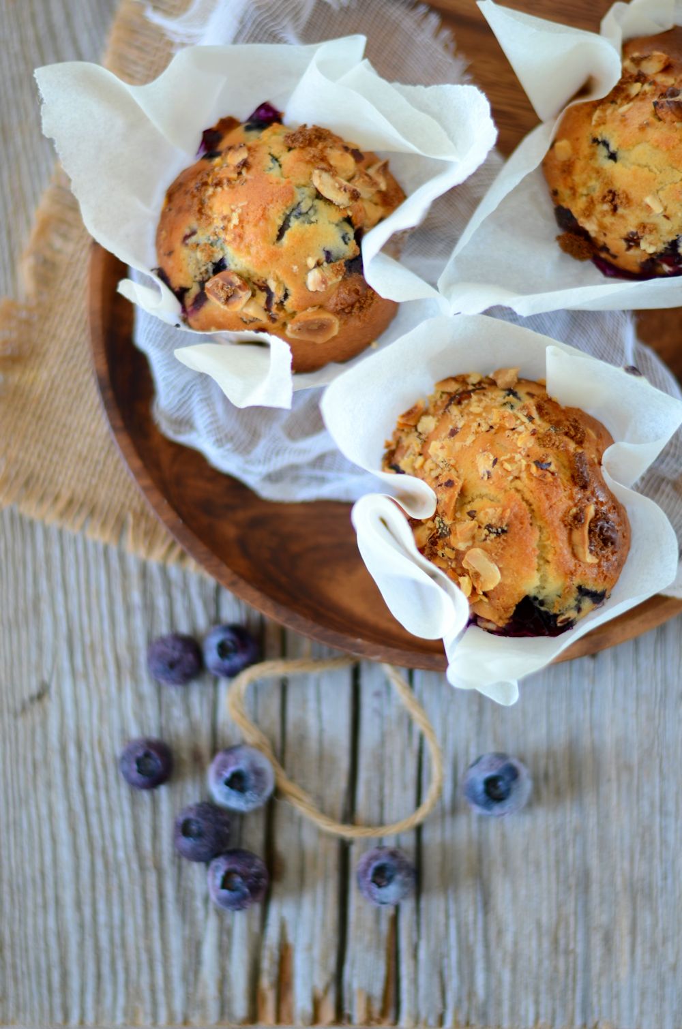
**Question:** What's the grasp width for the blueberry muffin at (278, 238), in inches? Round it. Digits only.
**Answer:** 3

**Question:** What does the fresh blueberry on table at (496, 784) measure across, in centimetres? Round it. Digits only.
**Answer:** 2

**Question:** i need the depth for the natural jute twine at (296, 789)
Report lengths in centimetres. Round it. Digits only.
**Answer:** 40

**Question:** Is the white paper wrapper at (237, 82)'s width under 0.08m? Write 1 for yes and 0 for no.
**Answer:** 0

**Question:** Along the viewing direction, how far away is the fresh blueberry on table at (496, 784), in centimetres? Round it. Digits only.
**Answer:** 39

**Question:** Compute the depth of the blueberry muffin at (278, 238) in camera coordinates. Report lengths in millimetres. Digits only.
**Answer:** 336

